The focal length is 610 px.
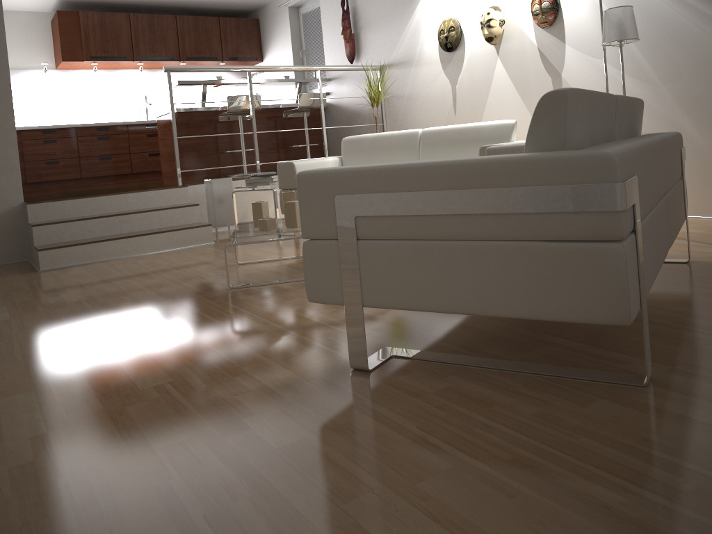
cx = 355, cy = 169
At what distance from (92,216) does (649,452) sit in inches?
167

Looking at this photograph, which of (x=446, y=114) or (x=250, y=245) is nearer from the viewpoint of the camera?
(x=250, y=245)

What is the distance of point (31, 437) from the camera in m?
1.49

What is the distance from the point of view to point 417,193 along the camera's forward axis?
158cm

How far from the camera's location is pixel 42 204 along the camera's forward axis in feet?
14.9

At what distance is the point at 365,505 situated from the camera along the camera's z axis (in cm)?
108

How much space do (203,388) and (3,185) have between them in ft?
12.2

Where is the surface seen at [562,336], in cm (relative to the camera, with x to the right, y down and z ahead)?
(63, 51, 186)

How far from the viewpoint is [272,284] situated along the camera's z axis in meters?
3.00

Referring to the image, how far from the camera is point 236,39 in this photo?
8801 mm

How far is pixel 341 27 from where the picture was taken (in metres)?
7.15

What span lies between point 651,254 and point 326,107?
242 inches

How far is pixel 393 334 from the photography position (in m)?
2.04

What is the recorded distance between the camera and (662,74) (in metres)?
3.96

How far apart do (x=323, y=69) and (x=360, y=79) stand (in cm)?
84

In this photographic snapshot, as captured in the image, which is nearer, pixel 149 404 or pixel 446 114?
pixel 149 404

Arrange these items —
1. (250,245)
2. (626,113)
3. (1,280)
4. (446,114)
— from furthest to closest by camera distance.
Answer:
(446,114) > (250,245) > (1,280) > (626,113)

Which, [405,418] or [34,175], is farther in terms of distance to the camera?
[34,175]

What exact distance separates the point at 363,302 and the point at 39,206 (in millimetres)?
3689

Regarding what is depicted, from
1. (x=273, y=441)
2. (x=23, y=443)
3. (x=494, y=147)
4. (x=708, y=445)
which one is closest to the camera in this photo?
(x=708, y=445)

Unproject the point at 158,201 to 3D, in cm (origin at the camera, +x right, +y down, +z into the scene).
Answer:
(-162, 27, 500)

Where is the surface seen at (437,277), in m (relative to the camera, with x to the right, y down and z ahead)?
(0.21, 0.28, 1.57)

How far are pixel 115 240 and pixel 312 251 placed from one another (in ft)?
9.91
